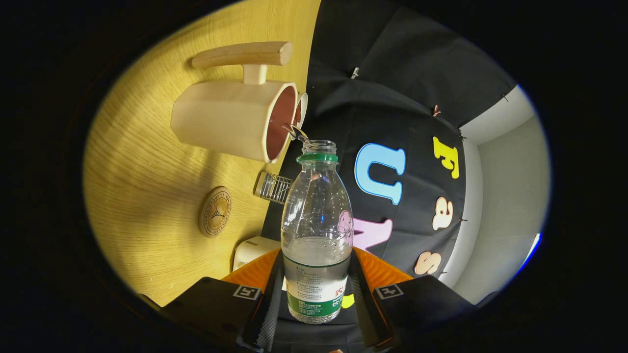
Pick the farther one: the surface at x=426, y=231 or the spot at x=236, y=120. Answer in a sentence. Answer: I think the surface at x=426, y=231.
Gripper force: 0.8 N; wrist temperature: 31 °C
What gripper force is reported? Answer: 0.8 N
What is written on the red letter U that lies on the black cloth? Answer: The letter U is blue, not red.
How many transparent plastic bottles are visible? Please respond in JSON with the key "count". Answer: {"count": 1}
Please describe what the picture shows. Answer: A gripper with orange and black fingers is around a clear plastic bottle, with a cream pitcher tilted at its mouth, a wooden surface on the left, and colorful letters on black fabric on the right.
